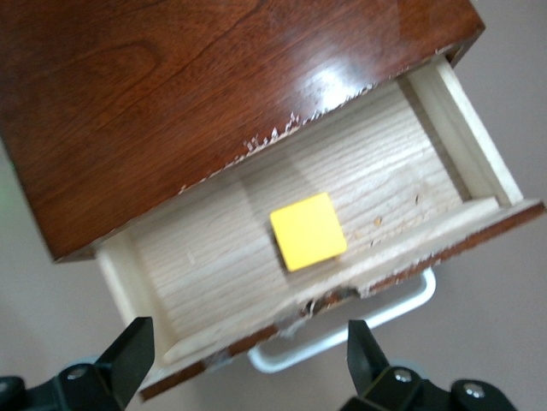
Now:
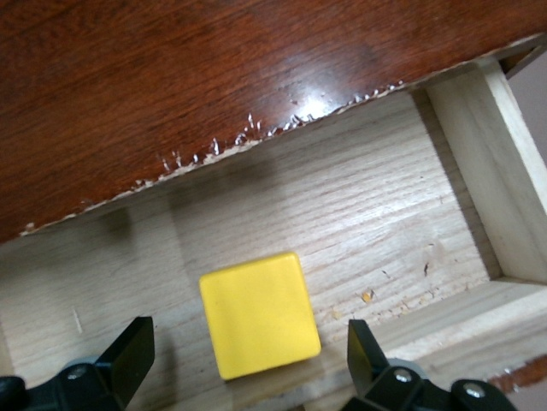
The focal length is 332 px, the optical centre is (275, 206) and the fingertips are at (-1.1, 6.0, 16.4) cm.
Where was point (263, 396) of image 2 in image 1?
[315, 282]
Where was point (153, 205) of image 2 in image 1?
[229, 178]
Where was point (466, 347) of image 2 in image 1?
[437, 239]
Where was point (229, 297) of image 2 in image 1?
[288, 222]
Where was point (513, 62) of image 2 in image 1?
[451, 56]
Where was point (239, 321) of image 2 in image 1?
[296, 236]
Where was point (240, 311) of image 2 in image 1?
[296, 230]
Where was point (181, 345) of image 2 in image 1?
[258, 266]
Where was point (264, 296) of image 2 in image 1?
[310, 220]
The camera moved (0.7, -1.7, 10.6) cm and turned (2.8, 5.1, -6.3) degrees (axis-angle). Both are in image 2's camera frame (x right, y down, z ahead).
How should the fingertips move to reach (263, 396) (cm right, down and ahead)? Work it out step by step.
In image 1: (315, 282)
Lens distortion: small
With the camera's turn undone = (315, 282) rotated by (-2.8, -5.1, 6.3) degrees = (276, 301)
Shift in y = 301 - 396 = -95 px
Pixels from centre = 301 - 206 = 95 px
Depth = (focal length × move down - pixels from centre × move ahead) / shift = (332 × (-1.7) - 95 × 10.6) / (-95) = (-564.4 - 1007) / (-95) = -1571.4 / (-95) = 16.5 cm
Right of the camera = (x - centre x) × depth / focal length = (263 - 275) × 16.5 / 332 = -0.6 cm
Down from the camera = (y - centre y) × depth / focal length = (396 - 206) × 16.5 / 332 = 9.4 cm
Offset = (right, down, depth) - fingertips = (-0.6, 9.4, 16.5) - (-1.1, 6.0, 16.4) = (0.5, 3.4, 0.1) cm
Between the fingers? no
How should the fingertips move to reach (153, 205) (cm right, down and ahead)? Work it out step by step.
In image 1: (229, 178)
Lens distortion: small
With the camera's turn undone = (229, 178) rotated by (-2.8, -5.1, 6.3) degrees = (201, 187)
Shift in x = 201 - 153 = 48 px
Pixels from centre = 201 - 275 = -74 px
Depth = (focal length × move right - pixels from centre × move ahead) / shift = (332 × 0.7 - (-74) × 10.6) / 48 = (232.4 - (-784.4)) / 48 = 1016.8 / 48 = 21.2 cm
Right of the camera = (x - centre x) × depth / focal length = (153 - 275) × 21.2 / 332 = -7.8 cm
Down from the camera = (y - centre y) × depth / focal length = (205 - 206) × 21.2 / 332 = -0.1 cm
Offset = (right, down, depth) - fingertips = (-7.8, -0.1, 21.2) - (-1.1, 6.0, 16.4) = (-6.7, -6.1, 4.8) cm
Between the fingers? no
